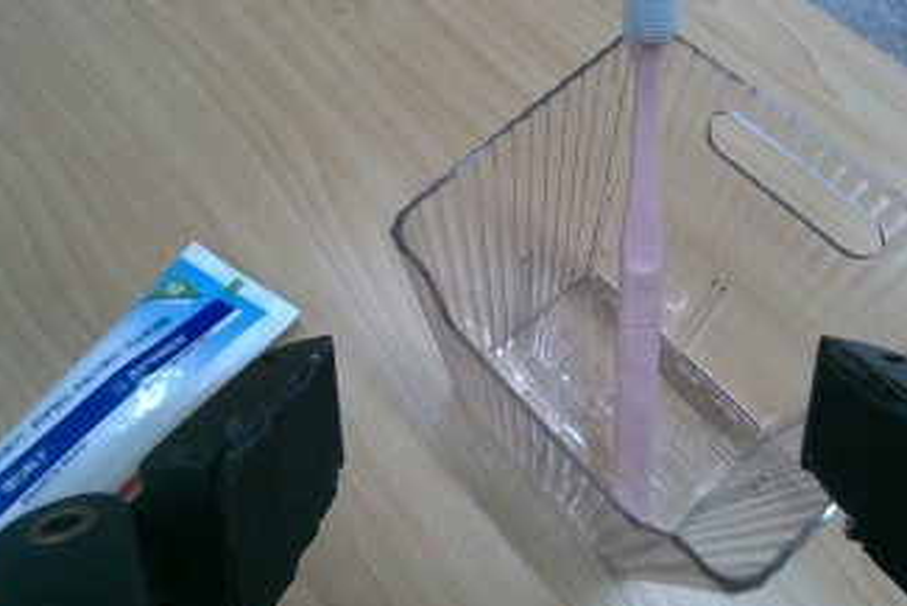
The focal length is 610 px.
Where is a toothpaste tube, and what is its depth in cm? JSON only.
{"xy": [207, 319], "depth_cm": 23.3}
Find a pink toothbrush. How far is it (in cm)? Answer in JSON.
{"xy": [637, 286], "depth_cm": 17.0}
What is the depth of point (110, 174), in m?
0.277
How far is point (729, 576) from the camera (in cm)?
11.3
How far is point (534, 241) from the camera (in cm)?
20.0
